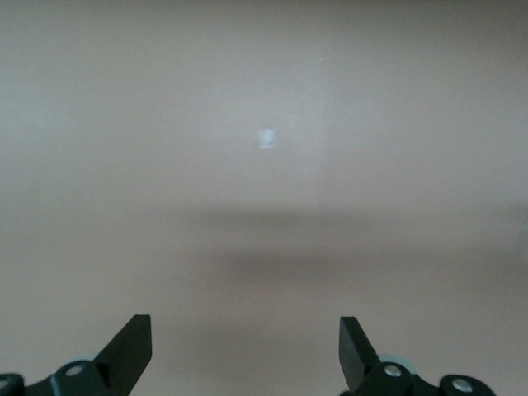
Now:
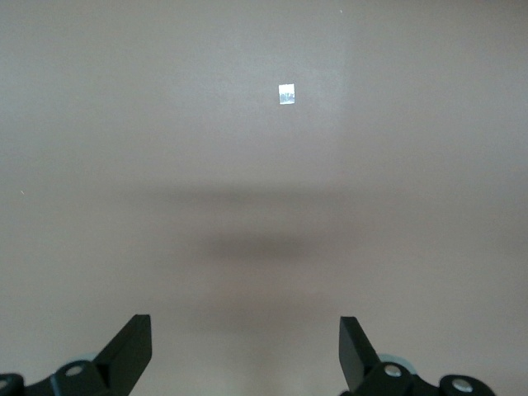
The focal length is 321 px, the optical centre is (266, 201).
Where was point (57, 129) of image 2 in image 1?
[50, 169]
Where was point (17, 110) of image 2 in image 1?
[16, 151]
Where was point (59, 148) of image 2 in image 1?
[51, 186]
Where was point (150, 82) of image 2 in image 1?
[137, 127]
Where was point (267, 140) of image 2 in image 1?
[248, 183]
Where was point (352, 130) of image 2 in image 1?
[333, 175]
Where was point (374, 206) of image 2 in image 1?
[357, 251]
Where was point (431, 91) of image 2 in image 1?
[414, 137]
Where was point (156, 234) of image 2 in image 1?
[138, 272]
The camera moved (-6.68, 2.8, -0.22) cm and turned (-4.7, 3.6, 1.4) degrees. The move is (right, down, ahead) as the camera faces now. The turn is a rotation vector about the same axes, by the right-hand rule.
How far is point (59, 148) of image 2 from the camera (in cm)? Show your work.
Match in image 1: (51, 186)
Lens distortion: small
Without the rotation = (51, 186) rotated by (4.7, -3.6, -1.4) degrees = (18, 164)
Parallax in x = 18 − 59 = -41 px
Pixels from centre = 18 − 266 = -248 px
Depth = (focal length × move right − pixels from centre × move ahead) / parallax = (321 × (-6.68) − (-248) × (-0.22)) / (-41) = (-2144.28 − 54.56) / (-41) = -2198.84 / (-41) = 53.6 cm
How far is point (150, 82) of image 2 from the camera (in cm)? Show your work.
Match in image 1: (137, 127)
Lens distortion: small
Without the rotation = (137, 127) rotated by (4.7, -3.6, -1.4) degrees = (107, 100)
Parallax in x = 107 − 150 = -43 px
Pixels from centre = 107 − 266 = -159 px
Depth = (focal length × move right − pixels from centre × move ahead) / parallax = (321 × (-6.68) − (-159) × (-0.22)) / (-43) = (-2144.28 − 34.98) / (-43) = -2179.26 / (-43) = 50.7 cm
